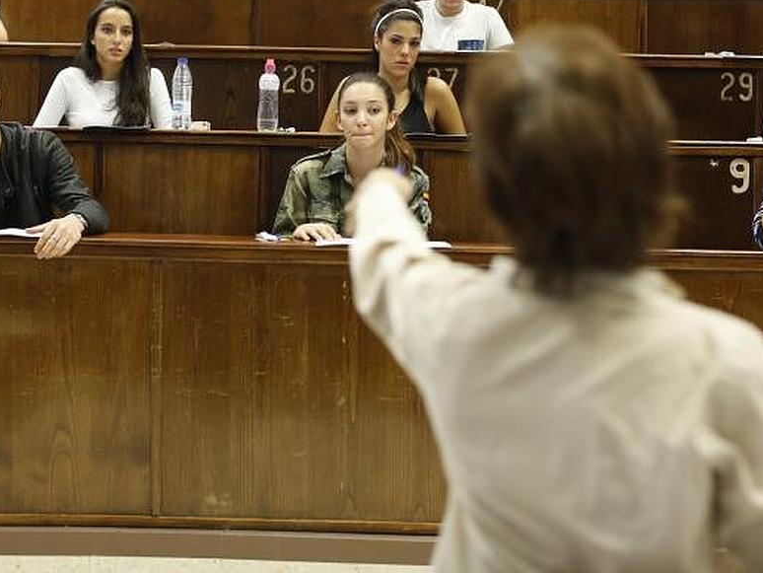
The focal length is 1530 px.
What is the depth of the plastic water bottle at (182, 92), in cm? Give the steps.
Edge pixels: (182, 56), (181, 129)
True size: about 18.7 cm
Size in the image = sqrt((182 - 181)^2 + (129 - 56)^2) = 73 px
Depth = focal length * true size / size in the image = 1530 * 18.7 / 73 = 391.9 cm
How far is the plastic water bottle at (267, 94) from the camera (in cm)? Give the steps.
Edge pixels: (270, 57), (267, 132)
True size: about 19.1 cm
Size in the image = sqrt((270 - 267)^2 + (132 - 57)^2) = 75 px
Depth = focal length * true size / size in the image = 1530 * 19.1 / 75 = 389.6 cm
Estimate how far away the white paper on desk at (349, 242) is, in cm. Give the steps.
Edge pixels: (315, 242), (452, 246)
True size: about 26.5 cm
Size in the image = sqrt((452 - 315)^2 + (246 - 242)^2) = 137 px
Depth = focal length * true size / size in the image = 1530 * 26.5 / 137 = 295.9 cm
